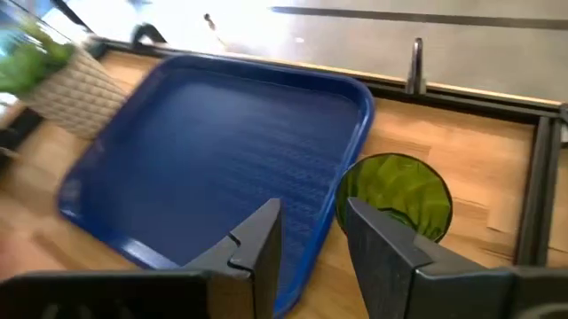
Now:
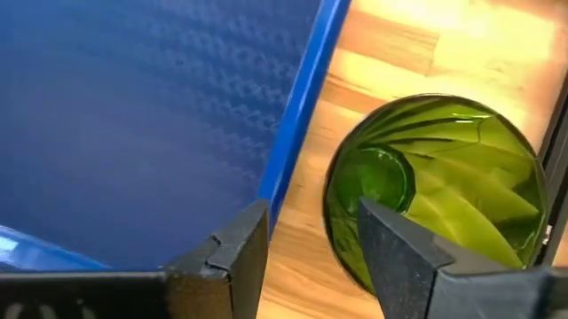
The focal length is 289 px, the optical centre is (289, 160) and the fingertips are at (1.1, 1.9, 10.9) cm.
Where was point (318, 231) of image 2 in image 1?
[349, 270]
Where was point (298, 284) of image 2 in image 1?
[333, 313]
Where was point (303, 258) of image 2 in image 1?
[338, 291]
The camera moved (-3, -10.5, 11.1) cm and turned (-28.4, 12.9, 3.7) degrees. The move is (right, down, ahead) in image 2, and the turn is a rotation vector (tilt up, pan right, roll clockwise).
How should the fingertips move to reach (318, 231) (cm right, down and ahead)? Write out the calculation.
In image 1: (349, 270)
Lens distortion: small
With the camera's turn undone = (349, 270) rotated by (28.4, -12.9, -3.7) degrees = (282, 119)
Shift in y = 119 - 231 = -112 px
Pixels from centre = 119 - 160 = -41 px
Depth = (focal length * move down - pixels from centre * move ahead) / shift = (289 * (-10.5) - (-41) * 11.1) / (-112) = (-3034.5 - (-455.1)) / (-112) = -2579.4 / (-112) = 23.0 cm
Right of the camera = (x - centre x) * depth / focal length = (318 - 289) * 23.0 / 289 = 2.3 cm
Down from the camera = (y - centre y) * depth / focal length = (231 - 160) * 23.0 / 289 = 5.7 cm
Offset = (right, down, depth) - fingertips = (2.3, 5.7, 23.0) - (1.1, 1.9, 10.9) = (1.2, 3.8, 12.1) cm
Would the fingertips close on that exact spot? no
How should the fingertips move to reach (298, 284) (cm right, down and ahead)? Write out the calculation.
In image 1: (333, 313)
Lens distortion: small
With the camera's turn undone = (333, 313) rotated by (28.4, -12.9, -3.7) degrees = (269, 156)
Shift in y = 156 - 284 = -128 px
Pixels from centre = 156 - 160 = -4 px
Depth = (focal length * move down - pixels from centre * move ahead) / shift = (289 * (-10.5) - (-4) * 11.1) / (-128) = (-3034.5 - (-44.4)) / (-128) = -2990.1 / (-128) = 23.4 cm
Right of the camera = (x - centre x) * depth / focal length = (298 - 289) * 23.4 / 289 = 0.7 cm
Down from the camera = (y - centre y) * depth / focal length = (284 - 160) * 23.4 / 289 = 10.0 cm
Offset = (right, down, depth) - fingertips = (0.7, 10.0, 23.4) - (1.1, 1.9, 10.9) = (-0.4, 8.1, 12.5) cm
Would the fingertips close on that exact spot? no
